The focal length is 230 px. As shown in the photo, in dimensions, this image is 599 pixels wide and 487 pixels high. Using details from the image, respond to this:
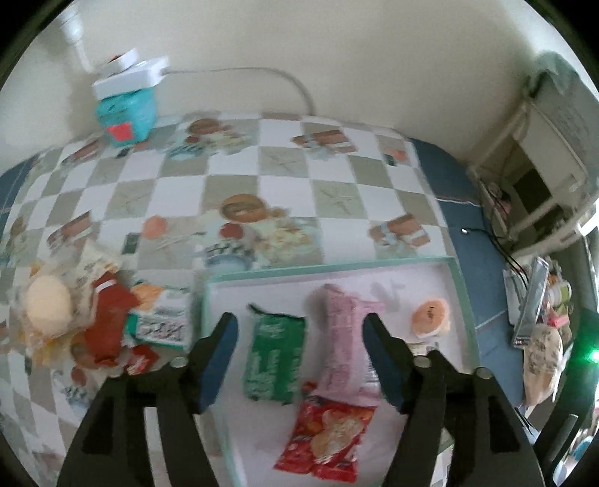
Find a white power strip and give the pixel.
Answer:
[132,76]

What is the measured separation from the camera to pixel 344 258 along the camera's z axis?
24.3 centimetres

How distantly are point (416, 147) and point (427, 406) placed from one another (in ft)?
1.572

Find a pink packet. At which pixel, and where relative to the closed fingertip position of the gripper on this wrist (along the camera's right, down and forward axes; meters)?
(343, 348), offset (0.036, 0.038, 0.040)

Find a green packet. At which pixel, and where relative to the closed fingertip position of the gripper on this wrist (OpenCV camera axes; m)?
(273,360), offset (-0.019, 0.044, 0.033)

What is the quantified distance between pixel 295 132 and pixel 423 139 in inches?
12.09

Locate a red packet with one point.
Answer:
[330,435]

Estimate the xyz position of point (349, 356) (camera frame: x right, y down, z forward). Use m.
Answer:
(0.040, 0.077, 0.166)

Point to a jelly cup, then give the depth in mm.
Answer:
[431, 317], 208 mm

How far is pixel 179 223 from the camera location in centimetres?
22.0

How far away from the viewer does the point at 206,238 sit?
220mm

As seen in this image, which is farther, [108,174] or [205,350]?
[108,174]

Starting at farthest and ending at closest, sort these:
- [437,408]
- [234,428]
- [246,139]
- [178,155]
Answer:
[246,139], [178,155], [234,428], [437,408]

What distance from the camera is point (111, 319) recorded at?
13.4 cm

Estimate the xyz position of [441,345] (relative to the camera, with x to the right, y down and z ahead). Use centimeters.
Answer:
(17.0, 10.4, 22.2)

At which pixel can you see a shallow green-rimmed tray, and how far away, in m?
(330, 267), 0.208 m

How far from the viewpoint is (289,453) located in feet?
0.420

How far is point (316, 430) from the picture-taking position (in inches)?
5.60

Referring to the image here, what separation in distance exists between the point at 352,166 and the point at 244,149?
155mm

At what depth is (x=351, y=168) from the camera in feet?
1.005

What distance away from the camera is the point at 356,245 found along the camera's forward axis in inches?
9.97

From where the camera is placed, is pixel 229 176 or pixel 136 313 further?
pixel 229 176

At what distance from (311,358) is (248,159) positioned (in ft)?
0.800
